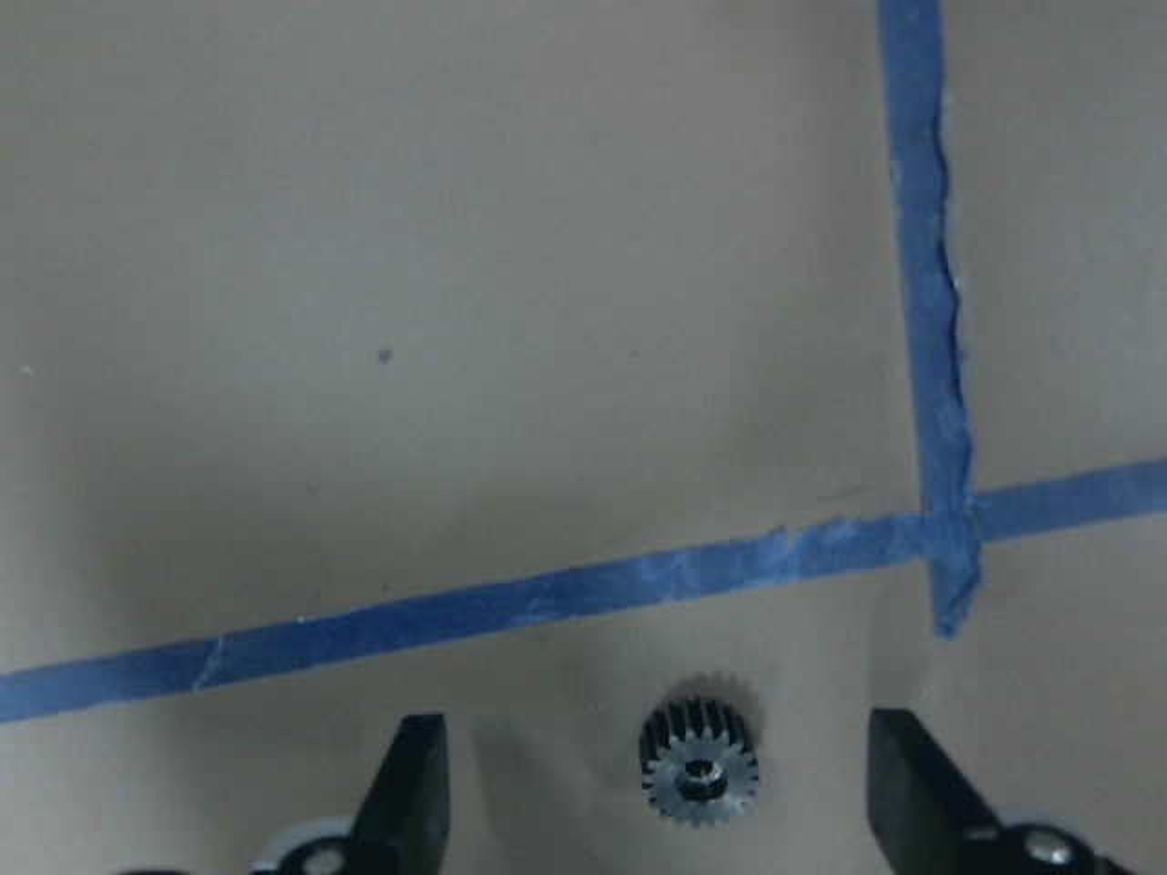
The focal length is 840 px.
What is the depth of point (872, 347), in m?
0.146
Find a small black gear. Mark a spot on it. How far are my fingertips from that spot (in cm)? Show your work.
Where the fingertips would meet: at (653, 743), depth ≈ 16.0 cm
Small black gear: at (699, 761), depth ≈ 15.9 cm
Ahead = object depth − fingertip depth = 15.9 − 16.0 = -0.1 cm
Right of the fingertips ≈ 0.8 cm
Down from the fingertips ≈ 0.3 cm
Distance = √(ahead² + right² + down²) = √((-0.1)² + 0.8² + 0.3²) = 0.9 cm
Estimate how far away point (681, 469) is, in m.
0.151
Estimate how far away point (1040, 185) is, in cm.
13.9
